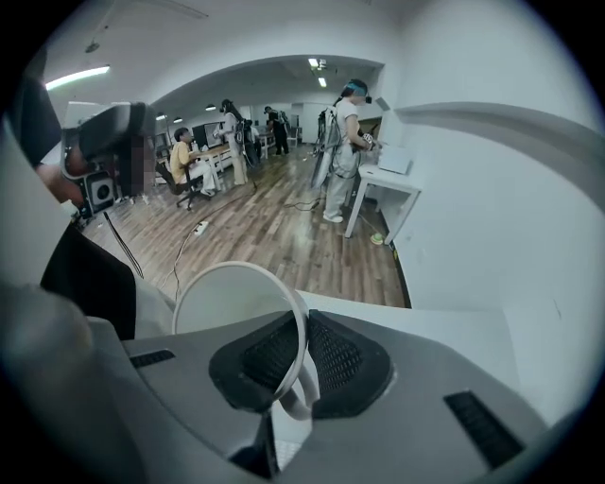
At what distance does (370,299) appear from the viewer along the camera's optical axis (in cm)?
112.6

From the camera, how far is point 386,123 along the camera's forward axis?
1460 millimetres

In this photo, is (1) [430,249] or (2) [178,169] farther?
(2) [178,169]

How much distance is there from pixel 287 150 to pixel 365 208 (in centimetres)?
405.1

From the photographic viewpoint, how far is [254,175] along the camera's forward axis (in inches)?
122.15

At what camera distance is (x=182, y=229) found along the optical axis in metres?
1.71

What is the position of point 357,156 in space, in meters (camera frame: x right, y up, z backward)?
(0.569, 0.878, -1.294)

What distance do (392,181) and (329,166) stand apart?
2.210 ft

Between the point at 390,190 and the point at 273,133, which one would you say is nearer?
the point at 390,190

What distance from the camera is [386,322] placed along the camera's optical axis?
0.30 metres

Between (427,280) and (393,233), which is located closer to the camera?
(427,280)

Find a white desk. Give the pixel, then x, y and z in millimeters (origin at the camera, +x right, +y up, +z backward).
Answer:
[388,184], at (765, 511, -1123)

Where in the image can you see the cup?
(227,297)

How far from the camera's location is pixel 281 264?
1379 mm

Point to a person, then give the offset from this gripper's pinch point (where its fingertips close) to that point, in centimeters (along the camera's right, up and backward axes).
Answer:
(339,152), offset (38.7, 95.7, -118.7)

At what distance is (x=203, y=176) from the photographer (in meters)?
2.00

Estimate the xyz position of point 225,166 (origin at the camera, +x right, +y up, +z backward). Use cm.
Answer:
(-212.2, 207.9, -343.6)

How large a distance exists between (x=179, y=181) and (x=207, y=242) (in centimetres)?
128.2

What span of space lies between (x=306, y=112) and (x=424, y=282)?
670.0 cm

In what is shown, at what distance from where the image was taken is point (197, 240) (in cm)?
155.8
